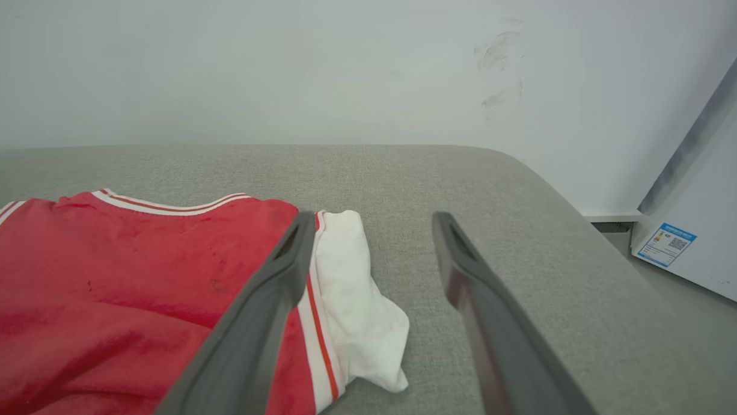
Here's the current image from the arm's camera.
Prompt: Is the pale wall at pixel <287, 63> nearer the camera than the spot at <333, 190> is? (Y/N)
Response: N.

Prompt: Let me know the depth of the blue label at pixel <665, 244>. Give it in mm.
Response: 705 millimeters.

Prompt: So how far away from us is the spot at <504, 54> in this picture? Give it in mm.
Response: 540 millimeters.

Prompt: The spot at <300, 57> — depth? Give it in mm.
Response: 518 millimeters.

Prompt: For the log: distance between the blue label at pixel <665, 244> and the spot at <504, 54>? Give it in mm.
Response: 644 millimeters.

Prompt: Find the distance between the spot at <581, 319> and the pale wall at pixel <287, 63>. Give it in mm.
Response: 551 millimeters.

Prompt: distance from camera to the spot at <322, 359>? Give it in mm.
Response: 170 millimeters.

